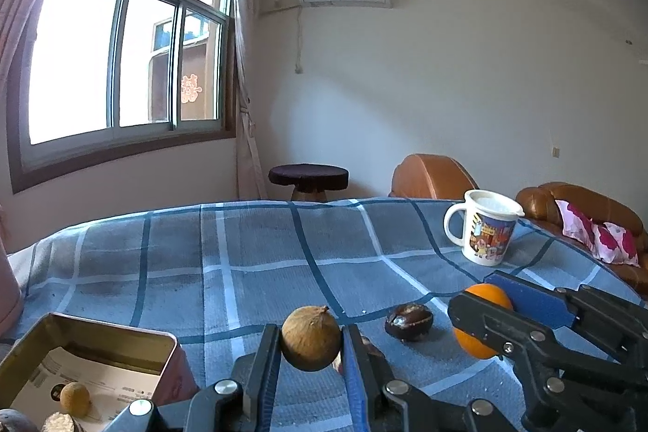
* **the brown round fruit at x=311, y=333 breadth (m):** 0.024
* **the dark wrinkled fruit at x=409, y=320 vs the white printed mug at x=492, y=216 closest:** dark wrinkled fruit
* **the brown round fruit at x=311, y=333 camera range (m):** 0.108
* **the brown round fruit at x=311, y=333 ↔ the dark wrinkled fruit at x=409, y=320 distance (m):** 0.155
